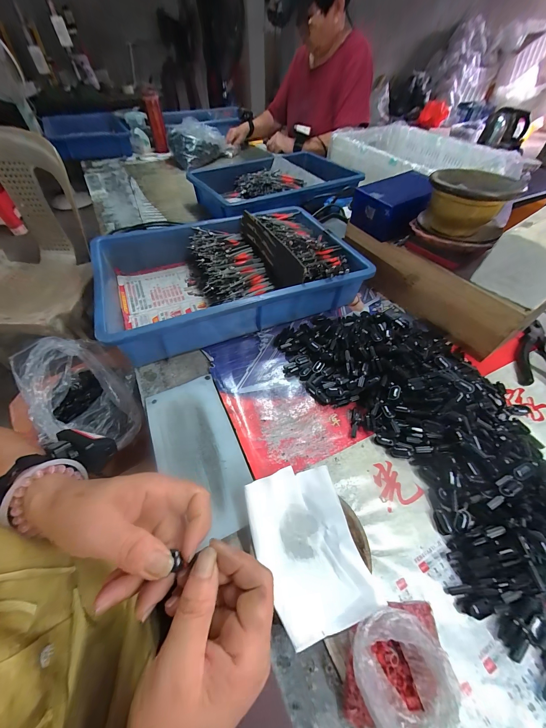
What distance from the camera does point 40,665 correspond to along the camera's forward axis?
0.621ft

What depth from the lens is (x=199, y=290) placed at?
516 millimetres

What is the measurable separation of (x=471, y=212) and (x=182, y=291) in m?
0.482

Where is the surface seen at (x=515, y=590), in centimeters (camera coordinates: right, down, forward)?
(21.5, 20.2, 23.4)

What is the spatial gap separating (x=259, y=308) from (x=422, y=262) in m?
0.279

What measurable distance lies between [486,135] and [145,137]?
1841mm

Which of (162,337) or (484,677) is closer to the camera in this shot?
(484,677)

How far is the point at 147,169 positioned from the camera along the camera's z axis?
1.027 meters

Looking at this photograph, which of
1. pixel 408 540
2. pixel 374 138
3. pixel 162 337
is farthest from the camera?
pixel 374 138

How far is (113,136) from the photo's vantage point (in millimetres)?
1150

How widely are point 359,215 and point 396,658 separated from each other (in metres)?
0.572

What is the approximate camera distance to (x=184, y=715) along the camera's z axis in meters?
0.134

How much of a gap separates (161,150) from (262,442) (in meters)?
1.336

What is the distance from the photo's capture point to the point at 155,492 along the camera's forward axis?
0.642ft

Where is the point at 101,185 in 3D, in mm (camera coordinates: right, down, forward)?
(-583, -605, 892)

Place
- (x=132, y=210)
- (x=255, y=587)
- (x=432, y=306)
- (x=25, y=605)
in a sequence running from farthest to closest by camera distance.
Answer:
(x=132, y=210) → (x=432, y=306) → (x=25, y=605) → (x=255, y=587)

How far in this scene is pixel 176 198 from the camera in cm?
79.2

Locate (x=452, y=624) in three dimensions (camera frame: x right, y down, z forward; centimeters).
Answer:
(15.7, 22.8, 23.0)

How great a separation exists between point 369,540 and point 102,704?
0.925ft

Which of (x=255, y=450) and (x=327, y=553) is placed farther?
(x=255, y=450)

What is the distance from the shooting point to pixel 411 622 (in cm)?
20.4

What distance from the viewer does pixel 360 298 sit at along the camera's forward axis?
51.0 cm

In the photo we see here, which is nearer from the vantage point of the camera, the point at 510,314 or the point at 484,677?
the point at 484,677
